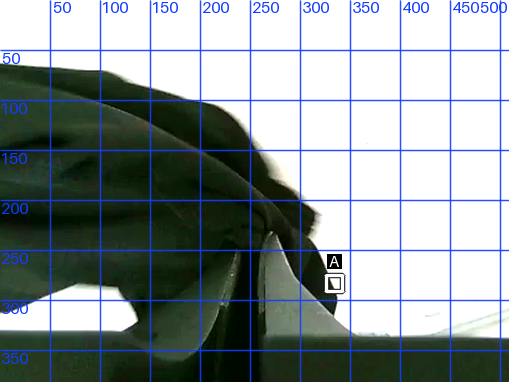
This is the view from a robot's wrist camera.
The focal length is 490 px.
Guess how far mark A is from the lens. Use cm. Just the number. 33.2
